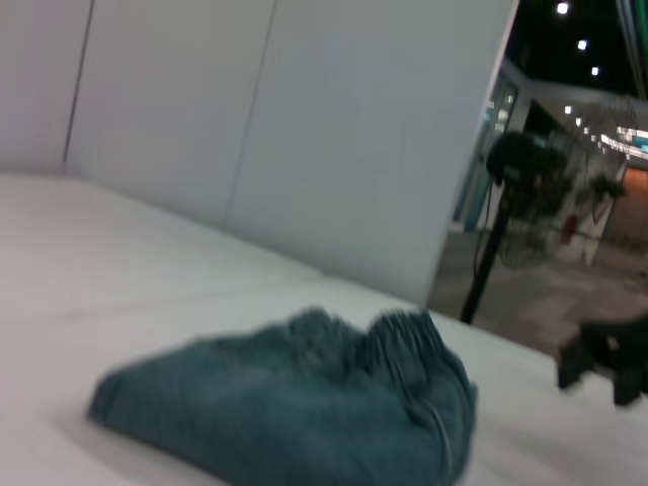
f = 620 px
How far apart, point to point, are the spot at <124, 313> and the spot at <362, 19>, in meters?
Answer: 0.64 meters
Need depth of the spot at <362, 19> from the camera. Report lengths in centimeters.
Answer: 98 centimeters
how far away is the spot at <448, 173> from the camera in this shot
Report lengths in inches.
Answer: 37 inches
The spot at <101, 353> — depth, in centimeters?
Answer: 48 centimeters
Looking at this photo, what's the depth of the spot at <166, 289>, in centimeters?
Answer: 67 centimeters
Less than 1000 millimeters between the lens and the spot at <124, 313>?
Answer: yes
